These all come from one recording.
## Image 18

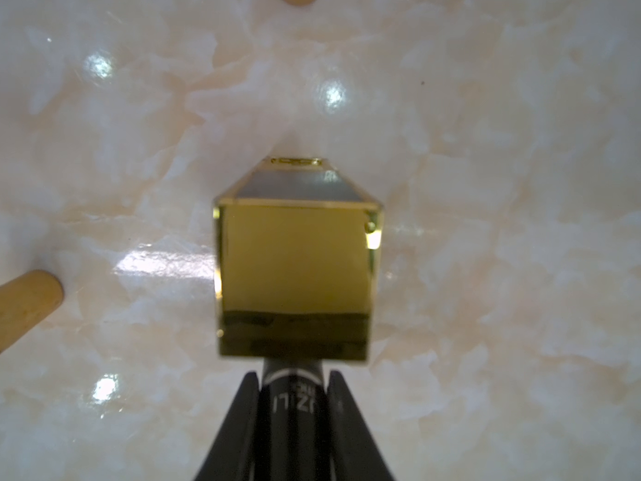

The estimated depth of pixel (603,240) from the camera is 13.1 cm.
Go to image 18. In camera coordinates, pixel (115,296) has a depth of 12.0 cm.
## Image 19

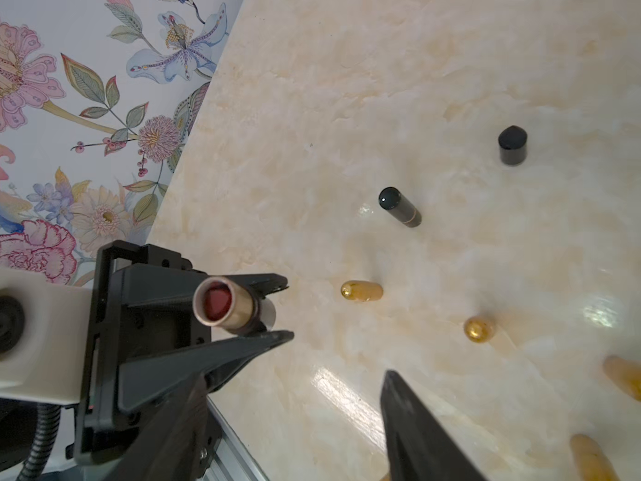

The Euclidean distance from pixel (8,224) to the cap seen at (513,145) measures 70.7 cm.
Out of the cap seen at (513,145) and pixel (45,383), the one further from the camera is the cap seen at (513,145).
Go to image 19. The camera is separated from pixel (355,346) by 35.1 cm.
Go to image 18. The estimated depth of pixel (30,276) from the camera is 10.7 cm.
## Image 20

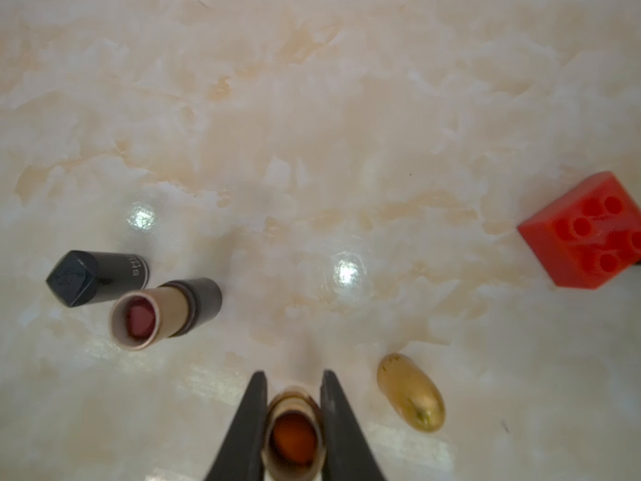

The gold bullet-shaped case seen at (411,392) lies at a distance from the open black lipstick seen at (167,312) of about 9.2 cm.
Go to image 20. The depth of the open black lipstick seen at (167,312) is 9.6 cm.
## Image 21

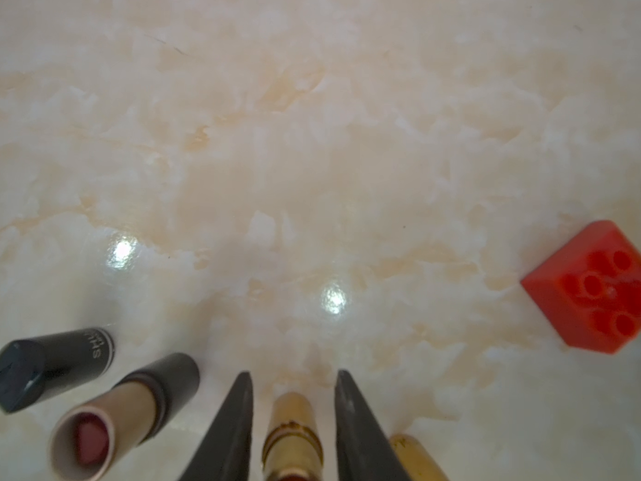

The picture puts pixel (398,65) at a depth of 16.7 cm.
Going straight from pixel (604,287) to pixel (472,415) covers 7.0 cm.
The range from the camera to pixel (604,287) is 13.4 cm.
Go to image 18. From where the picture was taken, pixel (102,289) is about 11.9 cm away.
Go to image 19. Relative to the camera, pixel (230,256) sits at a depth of 46.9 cm.
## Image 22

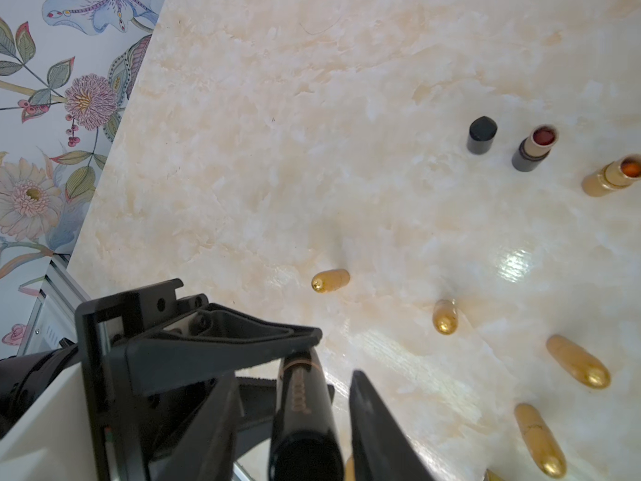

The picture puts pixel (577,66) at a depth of 27.9 cm.
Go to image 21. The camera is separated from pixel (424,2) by 17.6 cm.
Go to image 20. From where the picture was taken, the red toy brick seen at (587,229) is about 14.3 cm away.
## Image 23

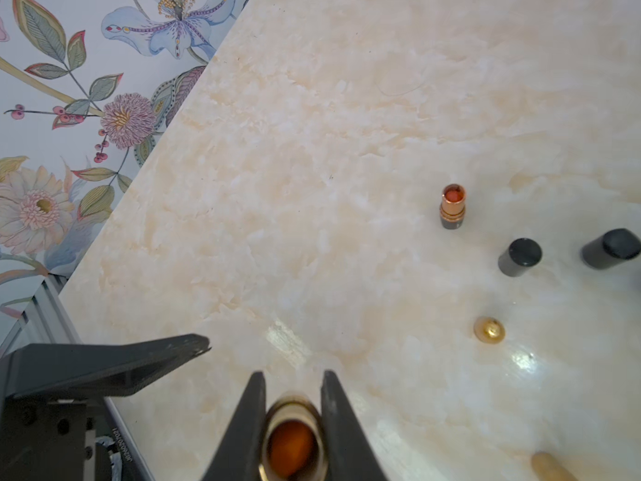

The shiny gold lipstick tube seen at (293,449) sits 8.1 cm from the camera.
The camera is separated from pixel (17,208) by 41.0 cm.
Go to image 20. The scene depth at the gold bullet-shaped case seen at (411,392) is 12.3 cm.
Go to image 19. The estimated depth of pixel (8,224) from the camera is 46.5 cm.
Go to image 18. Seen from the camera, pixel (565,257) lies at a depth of 13.2 cm.
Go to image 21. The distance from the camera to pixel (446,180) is 15.8 cm.
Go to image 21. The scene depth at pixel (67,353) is 10.4 cm.
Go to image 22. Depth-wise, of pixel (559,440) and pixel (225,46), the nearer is pixel (559,440).
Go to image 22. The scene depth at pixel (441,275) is 30.9 cm.
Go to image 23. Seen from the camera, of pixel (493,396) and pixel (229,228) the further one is pixel (229,228).
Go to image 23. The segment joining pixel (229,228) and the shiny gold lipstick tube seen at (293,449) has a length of 33.7 cm.
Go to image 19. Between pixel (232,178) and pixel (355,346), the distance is 30.9 cm.
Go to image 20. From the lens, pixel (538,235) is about 15.2 cm away.
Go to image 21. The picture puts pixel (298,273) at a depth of 14.4 cm.
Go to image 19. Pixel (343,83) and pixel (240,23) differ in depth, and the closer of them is pixel (343,83).
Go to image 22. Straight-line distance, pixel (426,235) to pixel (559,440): 17.9 cm.
